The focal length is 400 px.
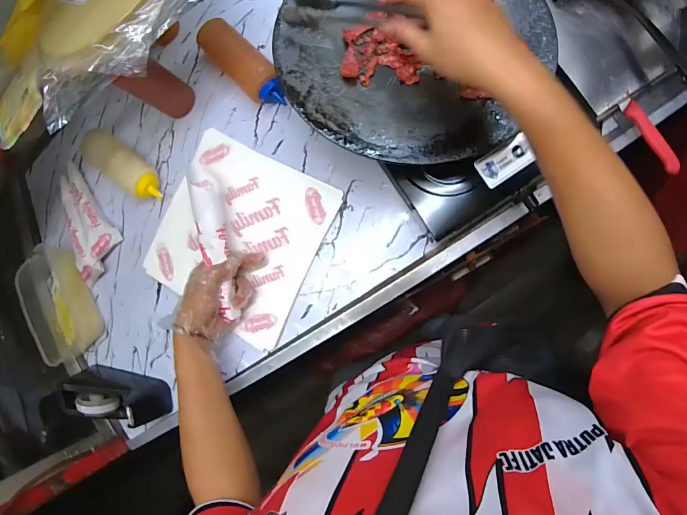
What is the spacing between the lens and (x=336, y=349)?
105.9cm

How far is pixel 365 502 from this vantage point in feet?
0.832

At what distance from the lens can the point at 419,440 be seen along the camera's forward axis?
0.307 meters

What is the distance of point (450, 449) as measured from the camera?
28.2 cm

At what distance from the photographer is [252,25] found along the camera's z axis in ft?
1.934

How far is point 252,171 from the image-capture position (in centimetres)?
57.8

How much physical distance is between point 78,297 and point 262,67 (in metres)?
0.530

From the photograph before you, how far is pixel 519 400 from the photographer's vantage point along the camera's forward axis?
31.4cm

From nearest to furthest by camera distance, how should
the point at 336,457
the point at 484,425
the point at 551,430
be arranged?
the point at 551,430 → the point at 484,425 → the point at 336,457

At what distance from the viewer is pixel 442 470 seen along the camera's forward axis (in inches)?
10.23

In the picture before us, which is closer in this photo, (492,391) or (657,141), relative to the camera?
(492,391)

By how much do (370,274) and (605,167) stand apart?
35.0 cm

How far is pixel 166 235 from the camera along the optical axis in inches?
23.82

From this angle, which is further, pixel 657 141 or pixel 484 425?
pixel 657 141

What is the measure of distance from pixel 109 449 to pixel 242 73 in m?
0.691

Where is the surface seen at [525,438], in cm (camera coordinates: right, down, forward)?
(12.8, 13.4, 25.0)

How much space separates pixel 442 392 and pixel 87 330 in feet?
2.093

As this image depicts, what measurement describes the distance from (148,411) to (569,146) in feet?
2.148

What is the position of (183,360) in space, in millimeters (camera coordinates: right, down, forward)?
(-215, 135, 495)

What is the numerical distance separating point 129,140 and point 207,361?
0.414m

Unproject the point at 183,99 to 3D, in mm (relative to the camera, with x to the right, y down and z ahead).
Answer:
(-266, -250, 581)

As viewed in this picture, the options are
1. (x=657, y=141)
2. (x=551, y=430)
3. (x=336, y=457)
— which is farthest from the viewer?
(x=657, y=141)

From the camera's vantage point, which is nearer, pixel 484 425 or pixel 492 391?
pixel 484 425
